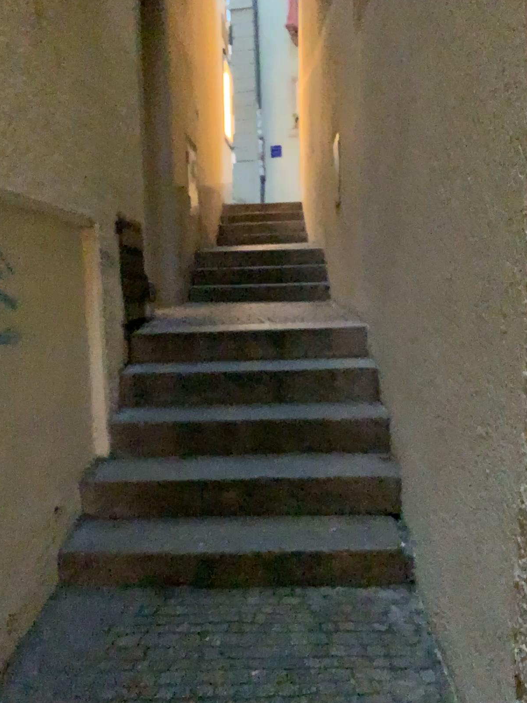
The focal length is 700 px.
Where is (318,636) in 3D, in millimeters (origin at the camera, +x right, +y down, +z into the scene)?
(176, 910, 2244)

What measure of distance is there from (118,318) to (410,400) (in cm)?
193

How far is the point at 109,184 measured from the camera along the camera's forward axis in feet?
12.3

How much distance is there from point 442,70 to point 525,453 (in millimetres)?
1104

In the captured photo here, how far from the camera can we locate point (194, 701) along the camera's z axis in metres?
1.97

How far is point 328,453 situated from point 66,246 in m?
1.47

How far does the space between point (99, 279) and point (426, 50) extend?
6.62 feet

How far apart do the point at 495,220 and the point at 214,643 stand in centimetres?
156

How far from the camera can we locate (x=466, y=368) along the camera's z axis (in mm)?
1743

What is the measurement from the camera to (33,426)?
257 centimetres

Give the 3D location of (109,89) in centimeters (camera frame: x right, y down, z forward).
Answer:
(-82, -140, 372)

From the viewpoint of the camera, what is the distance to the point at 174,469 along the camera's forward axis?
2.99 m

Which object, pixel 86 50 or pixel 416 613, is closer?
pixel 416 613

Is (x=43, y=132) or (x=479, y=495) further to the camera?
(x=43, y=132)

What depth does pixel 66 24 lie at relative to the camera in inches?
113

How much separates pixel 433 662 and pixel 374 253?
1801mm

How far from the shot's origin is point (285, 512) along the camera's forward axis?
2.88 m

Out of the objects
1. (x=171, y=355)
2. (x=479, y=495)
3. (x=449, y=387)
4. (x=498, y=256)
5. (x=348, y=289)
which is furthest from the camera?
(x=348, y=289)

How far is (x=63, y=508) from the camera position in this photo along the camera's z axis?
9.49ft

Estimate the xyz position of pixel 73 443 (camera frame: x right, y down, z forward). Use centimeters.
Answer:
(-84, 41, 310)

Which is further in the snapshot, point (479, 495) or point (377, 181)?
point (377, 181)

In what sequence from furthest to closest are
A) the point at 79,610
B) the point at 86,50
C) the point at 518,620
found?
the point at 86,50 > the point at 79,610 > the point at 518,620

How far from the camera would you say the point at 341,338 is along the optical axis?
12.4 ft
